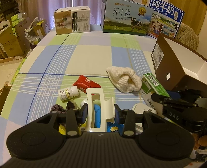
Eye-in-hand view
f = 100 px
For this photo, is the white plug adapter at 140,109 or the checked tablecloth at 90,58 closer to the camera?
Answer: Closer: the white plug adapter
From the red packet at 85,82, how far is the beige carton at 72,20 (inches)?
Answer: Roughly 14.4 in in a straight line.
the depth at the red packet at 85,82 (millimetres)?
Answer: Somewhere near 238 mm.
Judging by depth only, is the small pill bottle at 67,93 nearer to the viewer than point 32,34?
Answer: yes
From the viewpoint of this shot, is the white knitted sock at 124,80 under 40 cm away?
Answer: yes
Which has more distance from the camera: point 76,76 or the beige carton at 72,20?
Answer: The beige carton at 72,20 is farther.
